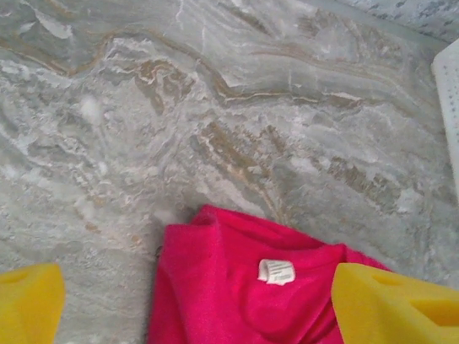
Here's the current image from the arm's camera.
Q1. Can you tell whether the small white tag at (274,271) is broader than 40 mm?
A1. no

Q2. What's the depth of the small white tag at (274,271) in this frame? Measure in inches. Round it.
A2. The depth is 11 in.

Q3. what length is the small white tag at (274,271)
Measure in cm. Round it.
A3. It's 3 cm long.

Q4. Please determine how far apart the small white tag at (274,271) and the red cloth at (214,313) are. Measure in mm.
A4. About 63 mm, straight-line.

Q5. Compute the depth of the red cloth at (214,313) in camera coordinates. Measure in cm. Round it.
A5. It's 24 cm away.

